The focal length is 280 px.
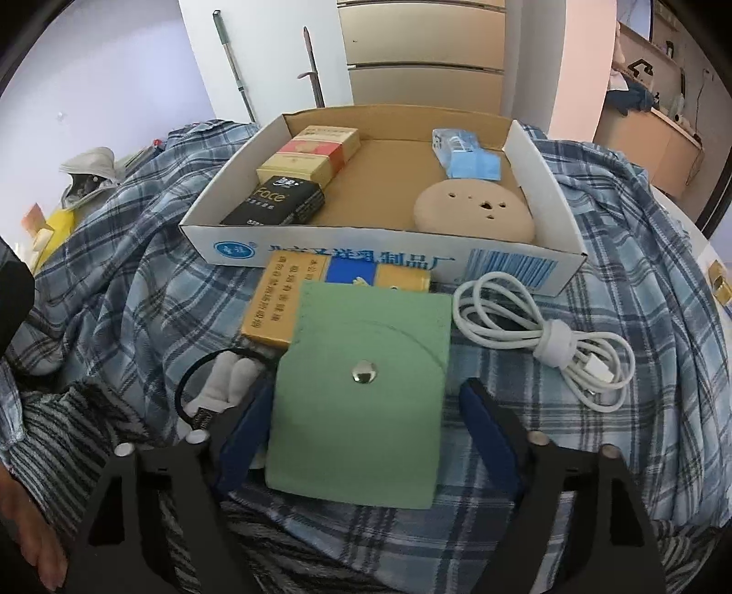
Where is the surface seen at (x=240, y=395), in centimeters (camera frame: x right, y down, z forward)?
(-5.4, 3.9, 10.9)

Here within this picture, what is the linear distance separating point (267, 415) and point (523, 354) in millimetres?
124

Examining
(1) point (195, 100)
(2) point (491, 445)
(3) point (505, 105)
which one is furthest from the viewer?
(1) point (195, 100)

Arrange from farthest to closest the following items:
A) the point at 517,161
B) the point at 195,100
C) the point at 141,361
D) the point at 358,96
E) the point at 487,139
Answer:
the point at 195,100, the point at 358,96, the point at 487,139, the point at 517,161, the point at 141,361

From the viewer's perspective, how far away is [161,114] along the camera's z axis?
179.3cm

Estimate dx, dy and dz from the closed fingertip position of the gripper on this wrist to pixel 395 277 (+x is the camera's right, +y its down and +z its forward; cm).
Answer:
(1.4, -5.0, 0.8)

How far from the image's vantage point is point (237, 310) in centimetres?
16.1

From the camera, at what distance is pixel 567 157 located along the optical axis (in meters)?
0.205

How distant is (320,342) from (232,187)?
159 millimetres

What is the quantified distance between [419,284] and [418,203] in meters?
0.069

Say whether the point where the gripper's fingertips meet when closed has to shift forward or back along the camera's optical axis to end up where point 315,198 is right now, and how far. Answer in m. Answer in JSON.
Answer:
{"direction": "forward", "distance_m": 0.057}

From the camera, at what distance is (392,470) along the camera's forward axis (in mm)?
90

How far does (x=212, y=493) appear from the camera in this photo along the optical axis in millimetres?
51

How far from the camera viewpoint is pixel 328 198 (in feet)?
0.674

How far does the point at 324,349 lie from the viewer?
109 mm

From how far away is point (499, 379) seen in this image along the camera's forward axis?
0.123 meters

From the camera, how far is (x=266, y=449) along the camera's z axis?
0.098 m

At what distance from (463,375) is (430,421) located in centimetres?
3.9

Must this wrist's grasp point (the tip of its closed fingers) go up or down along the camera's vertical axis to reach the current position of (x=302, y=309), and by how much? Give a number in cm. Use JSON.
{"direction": "up", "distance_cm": 3.5}

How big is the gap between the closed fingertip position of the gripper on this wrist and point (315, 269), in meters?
0.062

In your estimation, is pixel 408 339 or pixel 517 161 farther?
pixel 517 161

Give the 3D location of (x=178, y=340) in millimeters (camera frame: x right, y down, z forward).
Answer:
(-113, 21, 143)

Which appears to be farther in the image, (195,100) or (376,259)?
(195,100)

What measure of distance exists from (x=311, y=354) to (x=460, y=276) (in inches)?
3.42

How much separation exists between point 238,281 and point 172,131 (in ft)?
1.167

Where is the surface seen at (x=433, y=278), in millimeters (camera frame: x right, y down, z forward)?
(37, -14, 148)

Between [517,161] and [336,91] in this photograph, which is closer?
[517,161]
